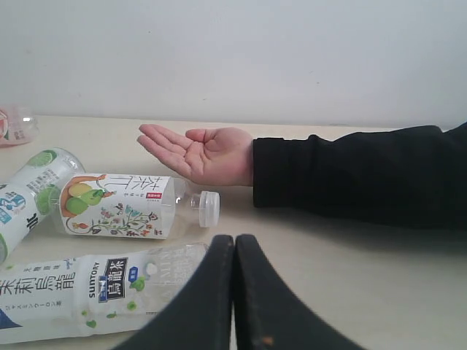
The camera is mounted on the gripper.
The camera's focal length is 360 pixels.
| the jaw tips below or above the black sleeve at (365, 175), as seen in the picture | Below |
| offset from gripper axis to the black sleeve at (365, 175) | Right: 13 centimetres, down: 6 centimetres |
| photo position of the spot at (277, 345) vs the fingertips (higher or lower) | Lower |
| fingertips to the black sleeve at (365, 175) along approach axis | 22 centimetres |
